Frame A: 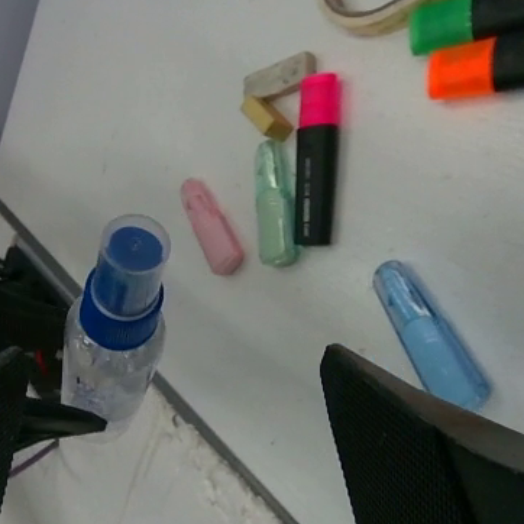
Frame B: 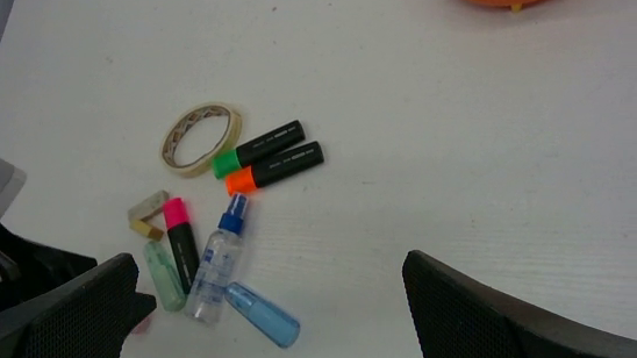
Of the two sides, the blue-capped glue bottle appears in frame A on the left.
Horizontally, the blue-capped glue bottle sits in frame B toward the left.
